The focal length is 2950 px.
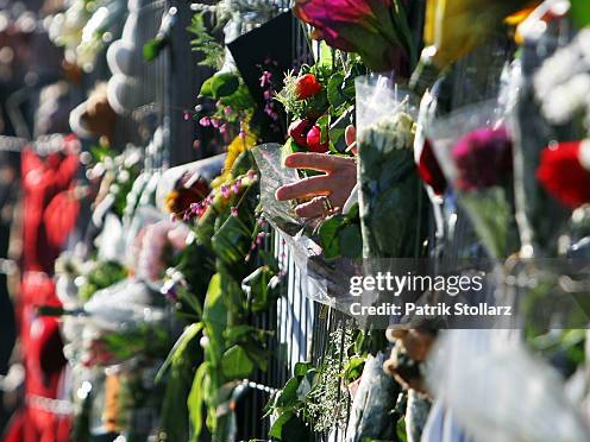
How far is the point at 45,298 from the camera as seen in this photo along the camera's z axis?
12923 millimetres

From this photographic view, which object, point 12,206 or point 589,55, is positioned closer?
point 589,55

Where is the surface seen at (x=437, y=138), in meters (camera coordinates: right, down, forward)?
(0.21, -0.12, 4.44)

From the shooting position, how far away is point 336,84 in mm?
6718

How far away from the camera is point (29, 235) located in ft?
45.5

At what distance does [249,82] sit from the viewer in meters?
7.92

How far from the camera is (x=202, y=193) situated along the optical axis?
28.6 feet

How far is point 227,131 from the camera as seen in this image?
27.9 feet

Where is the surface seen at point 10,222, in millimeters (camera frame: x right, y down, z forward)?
(-1514, 10, 15683)

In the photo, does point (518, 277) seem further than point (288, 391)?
No

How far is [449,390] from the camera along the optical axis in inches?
150

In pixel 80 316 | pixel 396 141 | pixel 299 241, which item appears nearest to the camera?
pixel 396 141

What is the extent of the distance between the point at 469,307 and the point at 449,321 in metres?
0.17

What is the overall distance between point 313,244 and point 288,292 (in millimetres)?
1360

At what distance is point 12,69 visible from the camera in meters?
16.0

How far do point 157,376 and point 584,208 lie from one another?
558 cm

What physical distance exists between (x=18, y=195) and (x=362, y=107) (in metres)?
9.70

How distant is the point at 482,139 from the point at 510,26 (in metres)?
0.61

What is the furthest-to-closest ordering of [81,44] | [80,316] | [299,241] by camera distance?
[81,44]
[80,316]
[299,241]

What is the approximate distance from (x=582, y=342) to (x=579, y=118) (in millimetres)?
325

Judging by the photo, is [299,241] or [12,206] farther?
[12,206]

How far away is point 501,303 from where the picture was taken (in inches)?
171

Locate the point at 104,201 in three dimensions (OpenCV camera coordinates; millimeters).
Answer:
(-744, -76, 11502)
